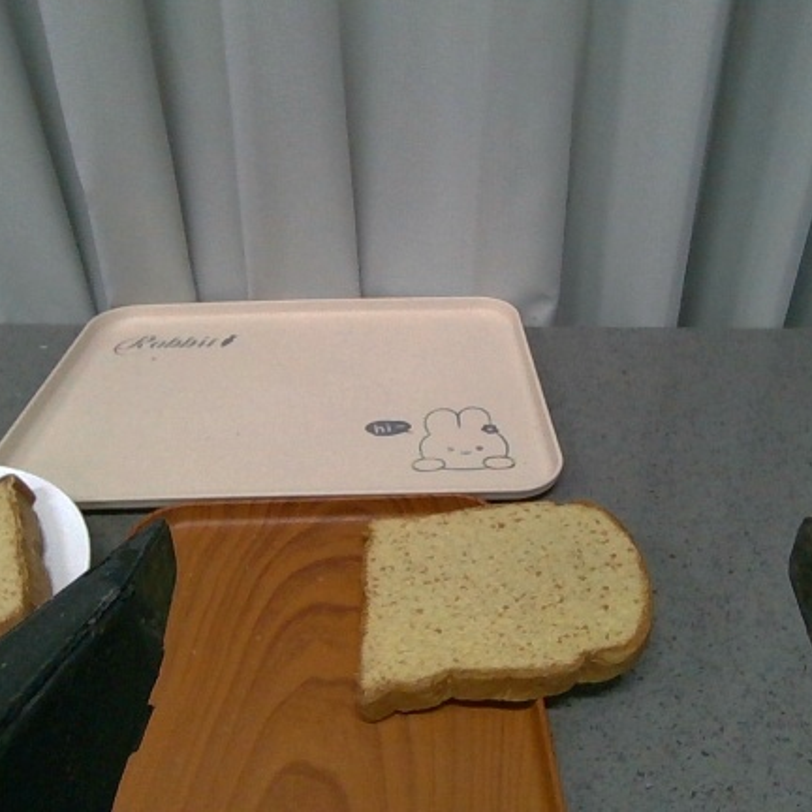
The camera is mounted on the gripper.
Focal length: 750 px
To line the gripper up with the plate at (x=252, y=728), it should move 3.1 in left and 9.5 in down.
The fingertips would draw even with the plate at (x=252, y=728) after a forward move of 5.3 in.
